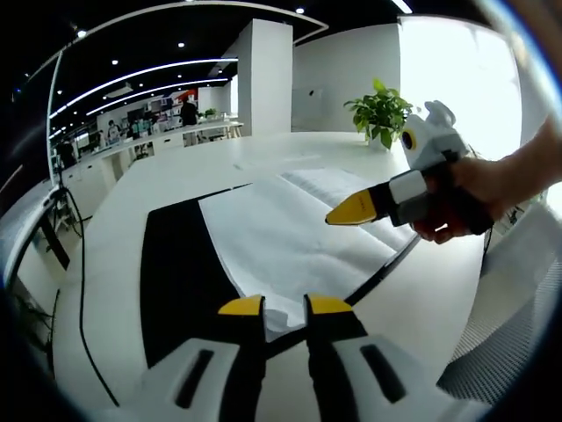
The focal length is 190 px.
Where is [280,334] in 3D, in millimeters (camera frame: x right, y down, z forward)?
(-2, 104, 131)

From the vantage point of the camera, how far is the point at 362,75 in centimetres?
210.0

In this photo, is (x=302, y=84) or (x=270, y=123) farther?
(x=302, y=84)

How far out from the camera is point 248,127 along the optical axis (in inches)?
107.52

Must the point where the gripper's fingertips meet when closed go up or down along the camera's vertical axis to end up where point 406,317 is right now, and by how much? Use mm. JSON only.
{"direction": "down", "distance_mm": 49}

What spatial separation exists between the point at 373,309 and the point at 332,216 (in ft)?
0.34

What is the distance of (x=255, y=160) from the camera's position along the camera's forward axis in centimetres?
57.6

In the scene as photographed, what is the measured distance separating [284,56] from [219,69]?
14.022ft

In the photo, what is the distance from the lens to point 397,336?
11.8 centimetres

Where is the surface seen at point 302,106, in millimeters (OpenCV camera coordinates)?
(373, -2036, 3211)

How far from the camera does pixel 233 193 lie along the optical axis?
0.36 meters

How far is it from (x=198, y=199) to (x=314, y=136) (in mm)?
892

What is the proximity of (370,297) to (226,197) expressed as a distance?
29.4 centimetres

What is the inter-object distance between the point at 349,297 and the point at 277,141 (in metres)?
0.84

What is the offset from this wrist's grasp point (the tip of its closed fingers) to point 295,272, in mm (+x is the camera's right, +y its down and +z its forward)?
(9, 8, 75)

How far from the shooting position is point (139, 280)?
0.544 feet

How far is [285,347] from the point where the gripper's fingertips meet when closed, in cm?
5.5

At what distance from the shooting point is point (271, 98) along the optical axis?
100.90 inches

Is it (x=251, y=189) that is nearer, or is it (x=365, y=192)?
(x=365, y=192)

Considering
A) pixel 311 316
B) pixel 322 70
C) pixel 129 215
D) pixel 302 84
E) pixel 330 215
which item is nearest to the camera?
pixel 311 316

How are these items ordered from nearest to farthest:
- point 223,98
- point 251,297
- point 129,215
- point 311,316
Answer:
point 311,316 → point 251,297 → point 129,215 → point 223,98

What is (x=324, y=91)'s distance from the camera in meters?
2.77

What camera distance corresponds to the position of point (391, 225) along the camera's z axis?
248 millimetres

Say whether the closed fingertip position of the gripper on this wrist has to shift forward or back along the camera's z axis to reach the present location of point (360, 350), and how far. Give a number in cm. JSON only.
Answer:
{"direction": "back", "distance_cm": 6.6}

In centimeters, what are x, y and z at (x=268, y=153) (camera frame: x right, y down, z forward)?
(-5.6, -21.0, 65.3)

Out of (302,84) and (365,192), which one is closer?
(365,192)

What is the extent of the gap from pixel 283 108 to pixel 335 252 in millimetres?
3098
